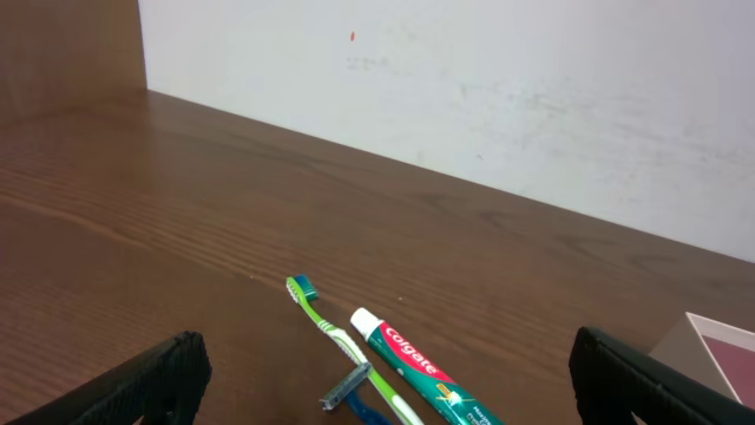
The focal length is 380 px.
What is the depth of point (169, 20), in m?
0.604
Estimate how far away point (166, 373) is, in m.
0.078
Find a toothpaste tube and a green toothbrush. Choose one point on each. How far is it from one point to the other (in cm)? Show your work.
Toothpaste tube: pixel (465, 406), depth: about 25.9 cm
Green toothbrush: pixel (300, 287), depth: about 32.8 cm
Offset across the image: about 14.3 cm
Depth offset = 32.8 - 25.9 = 6.9 cm
Total distance = sqrt(offset across the image^2 + depth offset^2) = sqrt(14.3^2 + 6.9^2) = 15.9 cm
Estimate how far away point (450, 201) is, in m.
0.545
